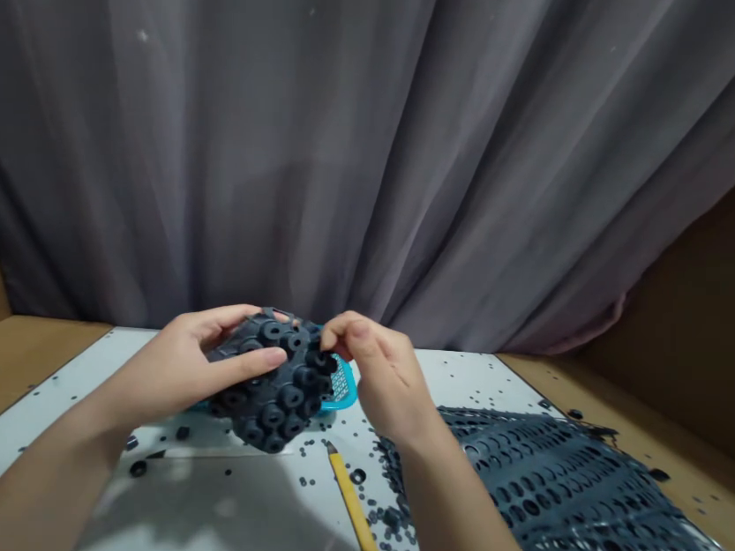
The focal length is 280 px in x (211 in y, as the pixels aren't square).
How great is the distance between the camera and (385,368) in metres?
0.172

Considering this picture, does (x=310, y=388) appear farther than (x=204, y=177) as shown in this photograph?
No

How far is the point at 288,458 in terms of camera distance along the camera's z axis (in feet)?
1.047

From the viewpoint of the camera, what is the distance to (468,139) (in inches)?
14.40

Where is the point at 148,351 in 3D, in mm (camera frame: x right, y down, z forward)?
(-126, 60, 139)

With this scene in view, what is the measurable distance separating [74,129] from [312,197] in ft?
1.035

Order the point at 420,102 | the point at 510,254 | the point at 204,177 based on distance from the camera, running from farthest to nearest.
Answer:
the point at 510,254 > the point at 204,177 > the point at 420,102

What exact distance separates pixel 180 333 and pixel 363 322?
112 mm

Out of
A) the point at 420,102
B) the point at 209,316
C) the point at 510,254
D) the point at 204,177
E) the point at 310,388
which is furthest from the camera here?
the point at 510,254

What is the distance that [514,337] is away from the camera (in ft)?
2.203

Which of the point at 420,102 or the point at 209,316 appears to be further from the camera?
the point at 420,102

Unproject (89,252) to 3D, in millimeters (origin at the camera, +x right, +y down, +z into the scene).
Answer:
(-446, -49, 359)

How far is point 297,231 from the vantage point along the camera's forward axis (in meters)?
0.400

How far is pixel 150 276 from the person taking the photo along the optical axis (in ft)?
1.308

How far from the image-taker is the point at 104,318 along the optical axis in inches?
16.62

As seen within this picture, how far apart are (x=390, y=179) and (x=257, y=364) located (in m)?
0.347

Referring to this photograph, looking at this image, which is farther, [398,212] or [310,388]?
[398,212]

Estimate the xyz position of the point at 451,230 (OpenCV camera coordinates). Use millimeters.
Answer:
(129, -96, 479)

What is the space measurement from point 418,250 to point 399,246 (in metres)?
0.069

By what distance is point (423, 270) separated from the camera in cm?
51.7

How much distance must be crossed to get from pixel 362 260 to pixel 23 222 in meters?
0.546

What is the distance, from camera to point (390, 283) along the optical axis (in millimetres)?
471

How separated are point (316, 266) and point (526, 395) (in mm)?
477
